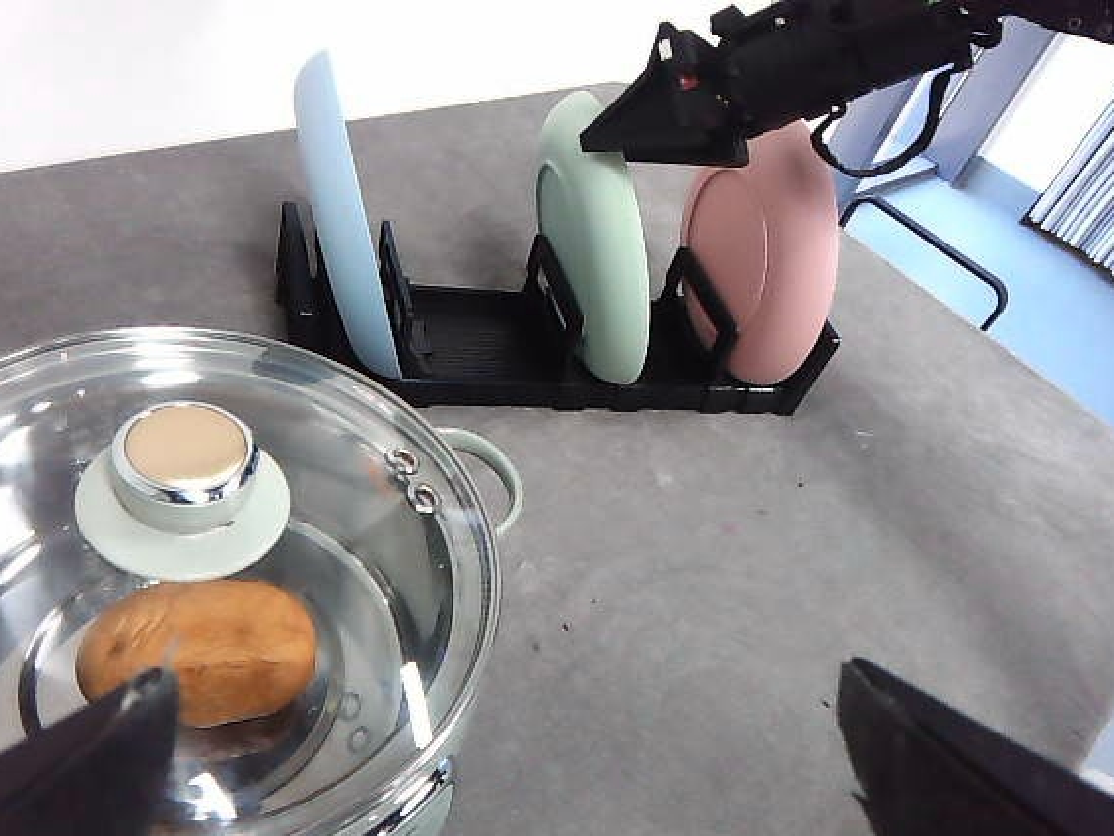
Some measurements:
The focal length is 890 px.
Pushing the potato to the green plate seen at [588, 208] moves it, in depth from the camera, farther
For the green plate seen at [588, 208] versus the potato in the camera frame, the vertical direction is up.
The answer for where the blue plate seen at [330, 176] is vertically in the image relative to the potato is up.
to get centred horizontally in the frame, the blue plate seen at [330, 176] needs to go right.
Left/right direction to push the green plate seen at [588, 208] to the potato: left.
